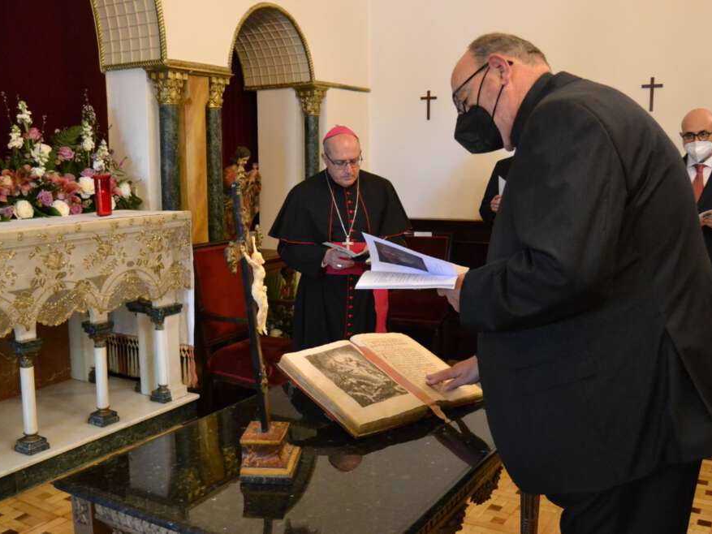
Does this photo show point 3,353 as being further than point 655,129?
Yes

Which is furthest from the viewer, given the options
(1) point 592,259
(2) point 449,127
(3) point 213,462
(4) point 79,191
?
(2) point 449,127

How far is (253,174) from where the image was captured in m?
6.58

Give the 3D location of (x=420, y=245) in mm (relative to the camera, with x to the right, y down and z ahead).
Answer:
(543, -181, 6294)

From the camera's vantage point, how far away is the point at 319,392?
6.69 feet

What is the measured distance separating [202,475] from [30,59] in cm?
406

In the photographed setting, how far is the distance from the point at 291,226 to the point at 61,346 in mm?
1924

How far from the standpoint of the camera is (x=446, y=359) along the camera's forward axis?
6.87 metres

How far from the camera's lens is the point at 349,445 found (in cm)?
194

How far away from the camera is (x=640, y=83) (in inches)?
242

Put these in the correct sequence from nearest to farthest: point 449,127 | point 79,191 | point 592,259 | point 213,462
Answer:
1. point 592,259
2. point 213,462
3. point 79,191
4. point 449,127

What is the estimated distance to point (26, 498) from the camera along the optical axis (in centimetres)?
375

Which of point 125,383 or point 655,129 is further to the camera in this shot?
point 125,383

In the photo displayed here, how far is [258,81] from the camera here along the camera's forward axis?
675cm

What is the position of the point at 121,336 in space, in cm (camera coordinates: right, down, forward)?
(-157, 47, 494)

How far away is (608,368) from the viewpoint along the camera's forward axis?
1556 millimetres

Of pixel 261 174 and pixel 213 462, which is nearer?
pixel 213 462

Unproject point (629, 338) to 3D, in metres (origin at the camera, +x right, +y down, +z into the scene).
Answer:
(0.56, 0.15, 1.55)

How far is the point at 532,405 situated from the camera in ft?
5.33

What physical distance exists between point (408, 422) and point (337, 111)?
5.10 metres

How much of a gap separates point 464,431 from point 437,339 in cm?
373

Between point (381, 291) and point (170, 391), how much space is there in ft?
5.02

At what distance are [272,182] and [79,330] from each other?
2.54m
